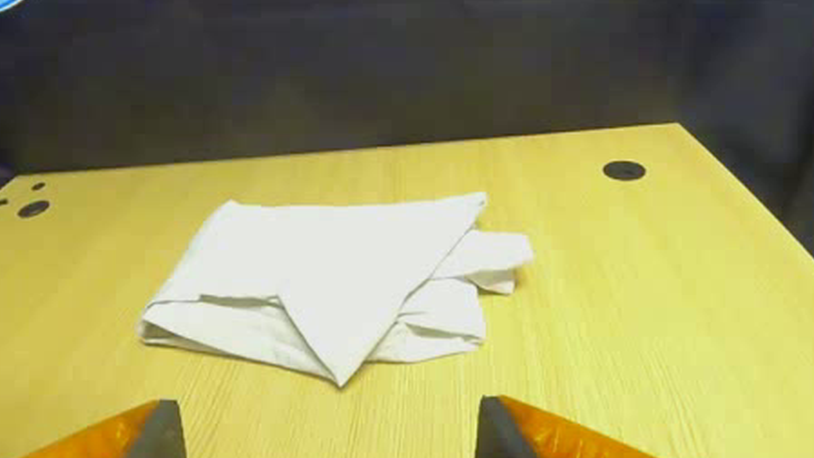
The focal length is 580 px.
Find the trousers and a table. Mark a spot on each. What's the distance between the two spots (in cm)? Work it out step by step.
Trousers: pixel (327, 281), depth: about 50.0 cm
Table: pixel (700, 368), depth: about 35.4 cm
Offset across the image: about 29.5 cm
Depth offset = 50.0 - 35.4 = 14.6 cm
Distance = sqrt(offset across the image^2 + depth offset^2) = sqrt(29.5^2 + 14.6^2) = 32.9 cm
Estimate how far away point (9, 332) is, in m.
0.545
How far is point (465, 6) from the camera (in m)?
0.684
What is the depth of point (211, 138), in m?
0.843
